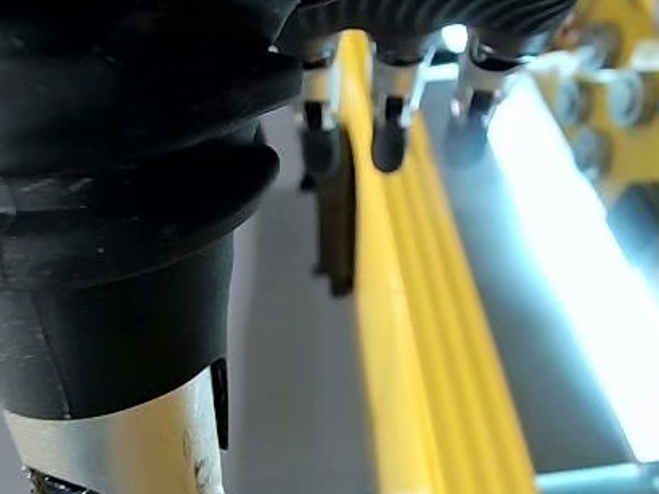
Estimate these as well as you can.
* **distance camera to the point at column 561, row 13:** 10.0cm.
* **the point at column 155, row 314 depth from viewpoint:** 6.9cm.
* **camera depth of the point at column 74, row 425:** 7.5cm.
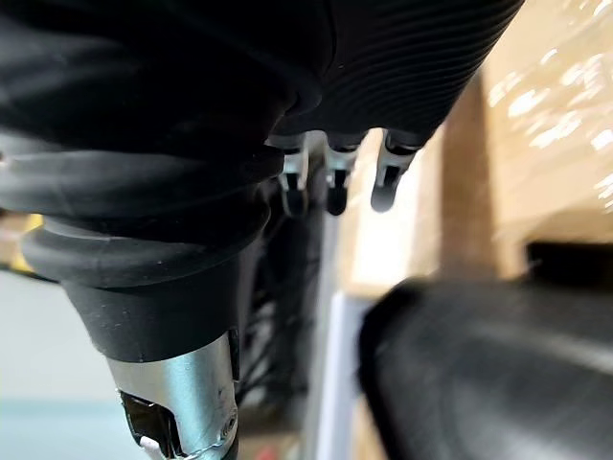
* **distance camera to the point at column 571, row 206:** 16.6cm.
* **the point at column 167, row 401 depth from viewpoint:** 7.8cm.
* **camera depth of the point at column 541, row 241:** 17.6cm.
